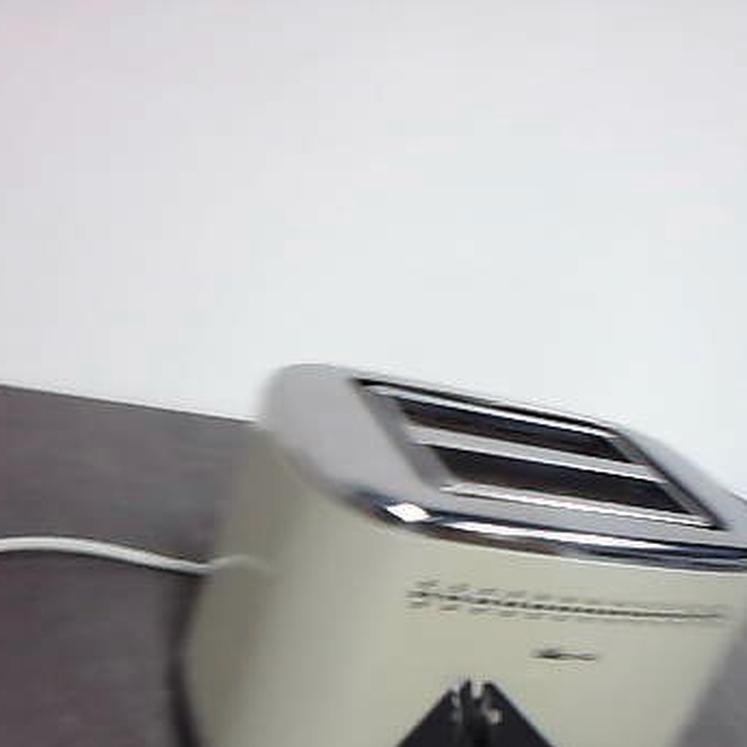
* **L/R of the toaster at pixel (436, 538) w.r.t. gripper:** left
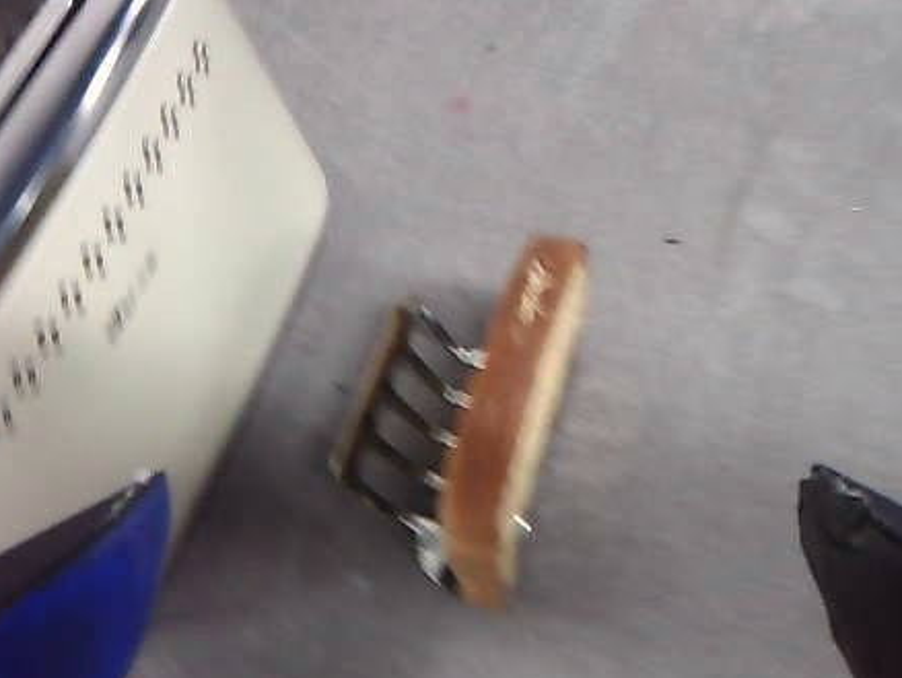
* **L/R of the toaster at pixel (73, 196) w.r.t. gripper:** left
